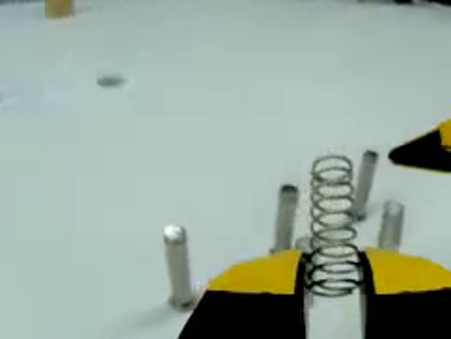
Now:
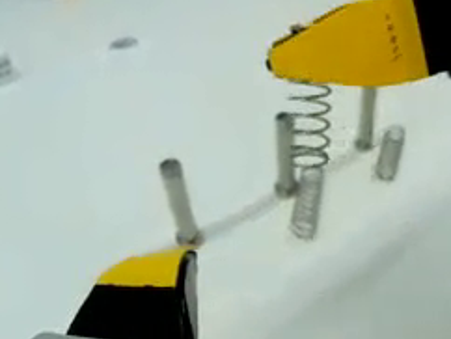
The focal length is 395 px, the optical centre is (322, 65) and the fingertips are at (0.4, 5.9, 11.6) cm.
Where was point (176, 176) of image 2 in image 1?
[178, 244]
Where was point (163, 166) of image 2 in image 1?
[167, 236]
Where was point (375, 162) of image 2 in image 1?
[377, 235]
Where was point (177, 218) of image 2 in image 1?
[174, 283]
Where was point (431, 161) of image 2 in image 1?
[430, 236]
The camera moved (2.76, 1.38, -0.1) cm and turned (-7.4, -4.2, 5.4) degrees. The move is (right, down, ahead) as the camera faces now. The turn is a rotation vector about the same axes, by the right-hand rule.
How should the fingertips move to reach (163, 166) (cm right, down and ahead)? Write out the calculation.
Same point in image 1: (167, 236)
Lens distortion: noticeable, but triangulation still works here
With the camera's turn undone = (167, 236) rotated by (7.4, 4.2, -5.4) degrees = (219, 186)
Disparity in x = 219 - 163 = 56 px
Pixels from centre = 219 - 322 = -103 px
Depth = (focal length · move right - pixels from centre · move ahead) / disparity = (395 · 2.76 - (-103) · (-0.1)) / 56 = (1090.2 - 10.3) / 56 = 1079.9 / 56 = 19.3 cm
Right of the camera ≈ -8.5 cm
Down from the camera ≈ 5.4 cm
From the fingertips = (right, down, depth) - fingertips = (-8.5, 5.4, 19.3) - (0.4, 5.9, 11.6) = (-8.9, -0.5, 7.7) cm
Between the fingers? no
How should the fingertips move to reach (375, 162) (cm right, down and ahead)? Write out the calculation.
Same point in image 1: (377, 235)
Lens distortion: too large to triangulate
Estimated depth ≈ 28.3 cm
Right of the camera ≈ 3.9 cm
Down from the camera ≈ 7.2 cm
From the fingertips = (right, down, depth) - fingertips = (3.9, 7.2, 28.3) - (0.4, 5.9, 11.6) = (3.5, 1.3, 16.7) cm
Between the fingers? no
